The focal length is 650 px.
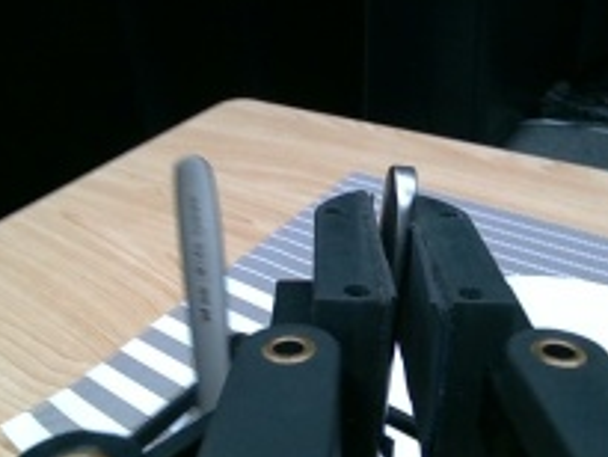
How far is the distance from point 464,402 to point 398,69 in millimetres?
1535

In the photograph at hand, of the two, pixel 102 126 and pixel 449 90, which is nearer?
pixel 102 126

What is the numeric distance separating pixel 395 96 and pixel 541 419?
1565mm

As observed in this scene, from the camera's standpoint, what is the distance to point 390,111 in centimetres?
158.4

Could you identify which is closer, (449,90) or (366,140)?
(366,140)

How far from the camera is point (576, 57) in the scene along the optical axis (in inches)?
77.21

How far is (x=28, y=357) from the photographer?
36.8 cm

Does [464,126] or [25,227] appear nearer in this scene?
[25,227]

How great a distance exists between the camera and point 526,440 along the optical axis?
0.205ft

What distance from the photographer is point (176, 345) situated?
0.362 meters

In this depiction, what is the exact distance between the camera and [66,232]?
0.477 meters

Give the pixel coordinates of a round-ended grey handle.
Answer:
[203, 274]

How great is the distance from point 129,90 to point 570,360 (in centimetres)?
142.6

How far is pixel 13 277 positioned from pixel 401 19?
1.231 meters

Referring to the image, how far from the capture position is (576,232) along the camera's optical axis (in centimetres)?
40.6

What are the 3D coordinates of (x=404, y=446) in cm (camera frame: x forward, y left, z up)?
(28.5, -4.5, -9.6)

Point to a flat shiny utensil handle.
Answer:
[401, 200]

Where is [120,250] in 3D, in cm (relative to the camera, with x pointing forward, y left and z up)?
(44.9, 12.6, -1.5)

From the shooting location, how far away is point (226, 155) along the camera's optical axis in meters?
0.554
